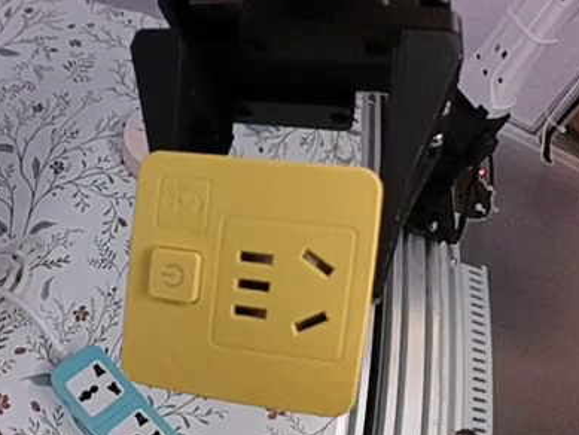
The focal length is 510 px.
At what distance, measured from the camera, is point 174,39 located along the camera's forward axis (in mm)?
155

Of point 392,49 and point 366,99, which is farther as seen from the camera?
point 366,99

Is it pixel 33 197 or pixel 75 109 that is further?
pixel 75 109

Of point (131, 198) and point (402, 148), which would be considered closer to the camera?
point (402, 148)

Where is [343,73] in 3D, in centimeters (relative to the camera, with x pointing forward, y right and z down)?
(17.5, 2.0, -5.1)

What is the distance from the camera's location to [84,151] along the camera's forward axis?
1.632 feet

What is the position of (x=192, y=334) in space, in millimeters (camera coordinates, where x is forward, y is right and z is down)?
(116, -23, 28)

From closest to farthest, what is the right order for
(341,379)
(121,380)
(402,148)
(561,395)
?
(341,379) < (402,148) < (121,380) < (561,395)

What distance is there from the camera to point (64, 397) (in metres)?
0.334

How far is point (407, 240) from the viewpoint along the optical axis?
0.569 m

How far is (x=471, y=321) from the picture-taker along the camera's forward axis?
53.3cm

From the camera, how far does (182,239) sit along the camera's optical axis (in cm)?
11.8

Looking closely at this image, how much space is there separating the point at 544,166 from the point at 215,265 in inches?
30.72

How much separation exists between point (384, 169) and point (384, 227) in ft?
0.053

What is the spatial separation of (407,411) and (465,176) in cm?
30.8

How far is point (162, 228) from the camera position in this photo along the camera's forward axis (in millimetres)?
118

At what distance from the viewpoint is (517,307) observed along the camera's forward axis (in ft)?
1.858

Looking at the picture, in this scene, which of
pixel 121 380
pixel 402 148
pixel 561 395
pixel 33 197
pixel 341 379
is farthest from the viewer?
pixel 561 395

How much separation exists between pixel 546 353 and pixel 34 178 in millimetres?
602

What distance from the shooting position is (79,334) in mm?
392

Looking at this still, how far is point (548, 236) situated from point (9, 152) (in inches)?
27.29

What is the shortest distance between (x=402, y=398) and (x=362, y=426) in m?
0.052

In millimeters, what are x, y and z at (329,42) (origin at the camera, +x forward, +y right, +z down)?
(155, 14, -55)
